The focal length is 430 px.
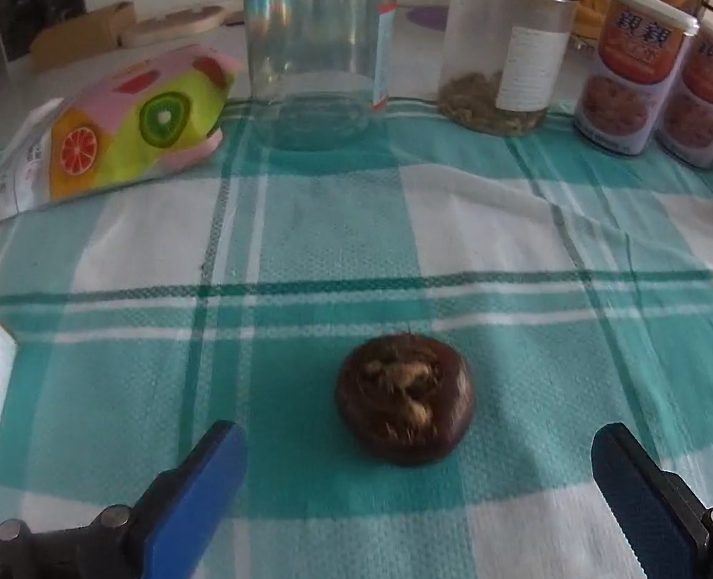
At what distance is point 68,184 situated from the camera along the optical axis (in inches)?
8.57

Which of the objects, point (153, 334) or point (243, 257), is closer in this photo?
point (153, 334)

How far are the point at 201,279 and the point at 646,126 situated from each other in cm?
30.0

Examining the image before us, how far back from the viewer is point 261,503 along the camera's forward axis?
0.131 meters

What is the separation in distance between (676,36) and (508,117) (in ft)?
0.438

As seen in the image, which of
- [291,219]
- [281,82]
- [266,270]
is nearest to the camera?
[266,270]

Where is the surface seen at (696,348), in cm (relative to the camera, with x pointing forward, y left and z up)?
(16.3, -16.6, -2.8)

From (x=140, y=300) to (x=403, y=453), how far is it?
5.33 inches

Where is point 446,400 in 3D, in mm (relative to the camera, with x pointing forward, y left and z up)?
(129, -28, -35)

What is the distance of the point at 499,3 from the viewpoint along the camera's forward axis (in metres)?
0.208

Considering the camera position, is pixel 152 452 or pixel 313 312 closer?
pixel 152 452

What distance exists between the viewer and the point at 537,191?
0.753 ft

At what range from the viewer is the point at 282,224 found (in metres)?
0.211

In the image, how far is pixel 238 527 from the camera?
125mm

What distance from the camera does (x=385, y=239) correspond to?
204 millimetres

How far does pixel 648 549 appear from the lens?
0.208ft

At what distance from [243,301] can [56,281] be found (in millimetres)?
113

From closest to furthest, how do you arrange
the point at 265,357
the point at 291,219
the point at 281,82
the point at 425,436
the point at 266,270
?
the point at 425,436, the point at 265,357, the point at 266,270, the point at 291,219, the point at 281,82

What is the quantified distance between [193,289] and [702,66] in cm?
37.3

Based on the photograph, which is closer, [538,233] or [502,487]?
[502,487]

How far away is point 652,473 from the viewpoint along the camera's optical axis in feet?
0.236

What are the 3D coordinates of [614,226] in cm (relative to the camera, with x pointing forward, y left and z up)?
(21.5, -14.7, 3.8)

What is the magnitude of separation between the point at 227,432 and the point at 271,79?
0.214 m
